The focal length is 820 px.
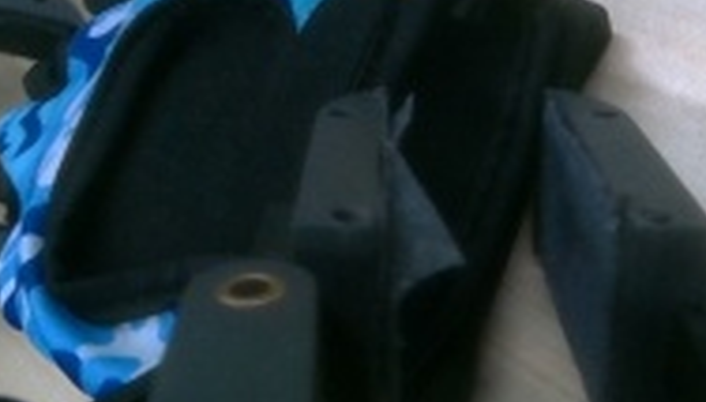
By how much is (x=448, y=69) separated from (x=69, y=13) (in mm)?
100

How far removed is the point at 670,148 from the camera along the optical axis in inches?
4.30

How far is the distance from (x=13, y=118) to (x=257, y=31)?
2.29 inches

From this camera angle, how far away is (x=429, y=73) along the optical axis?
0.340ft

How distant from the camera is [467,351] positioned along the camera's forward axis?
0.102 metres

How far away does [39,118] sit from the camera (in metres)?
0.157

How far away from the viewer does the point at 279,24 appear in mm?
128

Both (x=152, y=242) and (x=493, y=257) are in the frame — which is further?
(x=152, y=242)

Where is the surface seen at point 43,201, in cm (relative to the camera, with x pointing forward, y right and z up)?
(13.9, -5.1, 0.0)

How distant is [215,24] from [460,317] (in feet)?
0.232

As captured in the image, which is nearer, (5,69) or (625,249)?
(625,249)

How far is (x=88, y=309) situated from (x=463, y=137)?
0.183 ft

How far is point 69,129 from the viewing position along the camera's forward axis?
14.4 cm

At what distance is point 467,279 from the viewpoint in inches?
3.75

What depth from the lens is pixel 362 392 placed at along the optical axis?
7.7cm

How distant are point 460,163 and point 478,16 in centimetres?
2.0

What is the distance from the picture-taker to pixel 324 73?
108 millimetres

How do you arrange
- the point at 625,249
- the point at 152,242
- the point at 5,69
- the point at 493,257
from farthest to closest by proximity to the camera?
the point at 5,69, the point at 152,242, the point at 493,257, the point at 625,249

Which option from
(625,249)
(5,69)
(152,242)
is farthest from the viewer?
(5,69)

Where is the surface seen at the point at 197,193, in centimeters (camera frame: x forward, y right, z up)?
(11.9, -2.2, 0.1)

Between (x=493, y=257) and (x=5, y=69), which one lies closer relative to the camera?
(x=493, y=257)

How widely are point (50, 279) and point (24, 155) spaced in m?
0.033

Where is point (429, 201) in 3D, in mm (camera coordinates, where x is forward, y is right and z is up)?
(99, 9, 0)
